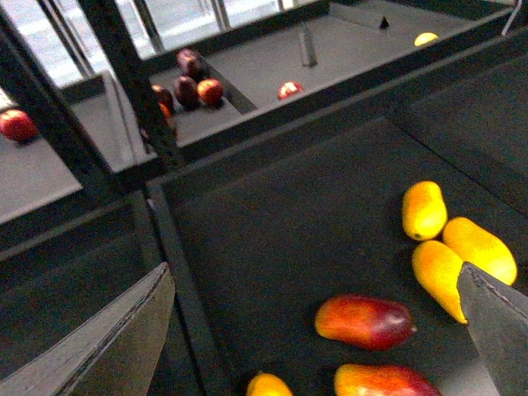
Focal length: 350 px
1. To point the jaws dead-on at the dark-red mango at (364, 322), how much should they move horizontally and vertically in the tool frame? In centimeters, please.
9.5 to the right; 27.4 down
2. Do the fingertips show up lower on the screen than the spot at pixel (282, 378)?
no
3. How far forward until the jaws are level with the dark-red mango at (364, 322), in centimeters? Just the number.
21.0
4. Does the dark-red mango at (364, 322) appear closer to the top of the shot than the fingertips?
no
